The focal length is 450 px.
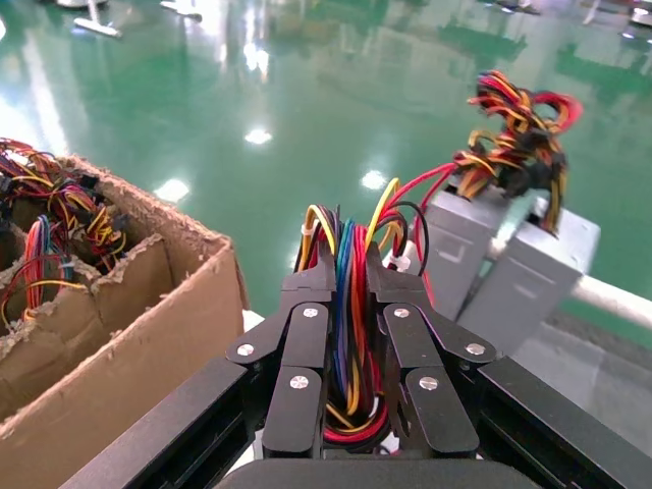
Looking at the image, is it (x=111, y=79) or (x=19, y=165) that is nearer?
(x=19, y=165)

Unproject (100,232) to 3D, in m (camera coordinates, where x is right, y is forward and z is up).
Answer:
(-0.229, 0.446, 0.012)

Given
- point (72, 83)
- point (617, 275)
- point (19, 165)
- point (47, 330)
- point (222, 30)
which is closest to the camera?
point (47, 330)

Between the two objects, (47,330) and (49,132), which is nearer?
(47,330)

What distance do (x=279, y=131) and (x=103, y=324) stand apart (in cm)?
226.7

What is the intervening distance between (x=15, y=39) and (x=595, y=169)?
161.18 inches

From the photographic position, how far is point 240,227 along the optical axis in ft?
6.289

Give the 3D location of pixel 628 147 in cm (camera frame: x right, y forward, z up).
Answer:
(185.5, 274.4, 59.8)

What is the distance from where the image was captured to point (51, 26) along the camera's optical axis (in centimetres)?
353.9

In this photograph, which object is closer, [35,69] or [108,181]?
[108,181]

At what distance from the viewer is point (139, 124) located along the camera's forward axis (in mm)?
2504

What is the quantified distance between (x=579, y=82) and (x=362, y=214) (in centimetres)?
258.7

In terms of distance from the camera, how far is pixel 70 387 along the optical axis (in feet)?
1.011

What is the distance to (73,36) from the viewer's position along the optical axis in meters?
3.428

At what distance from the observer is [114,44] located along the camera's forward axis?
11.094 feet

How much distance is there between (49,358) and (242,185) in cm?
181.6

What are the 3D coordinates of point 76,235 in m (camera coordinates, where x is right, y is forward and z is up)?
(-0.257, 0.452, 0.009)

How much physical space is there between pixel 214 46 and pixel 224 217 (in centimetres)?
212.5

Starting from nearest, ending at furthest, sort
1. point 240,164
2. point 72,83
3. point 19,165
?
1. point 19,165
2. point 240,164
3. point 72,83

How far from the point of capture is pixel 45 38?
3.361m

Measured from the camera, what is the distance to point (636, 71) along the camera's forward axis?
372.6 centimetres

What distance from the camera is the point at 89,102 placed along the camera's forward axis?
2.660 meters

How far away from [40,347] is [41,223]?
0.348 feet
